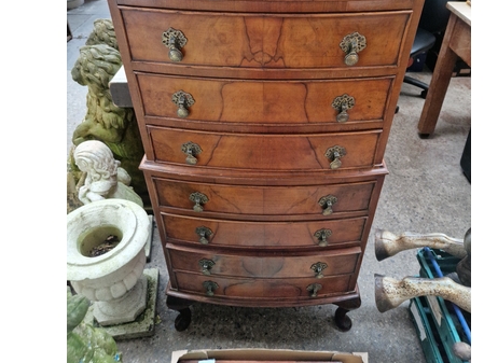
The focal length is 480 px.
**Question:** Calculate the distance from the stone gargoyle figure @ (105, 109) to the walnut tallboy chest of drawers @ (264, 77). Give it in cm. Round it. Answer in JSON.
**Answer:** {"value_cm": 101}

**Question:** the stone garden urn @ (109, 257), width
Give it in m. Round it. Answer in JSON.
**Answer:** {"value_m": 0.26}

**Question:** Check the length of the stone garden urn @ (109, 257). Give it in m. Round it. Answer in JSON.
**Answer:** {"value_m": 0.42}

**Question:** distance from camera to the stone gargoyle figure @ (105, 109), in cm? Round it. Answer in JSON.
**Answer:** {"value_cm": 192}

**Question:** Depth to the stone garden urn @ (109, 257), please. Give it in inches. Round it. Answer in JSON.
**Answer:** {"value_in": 60}

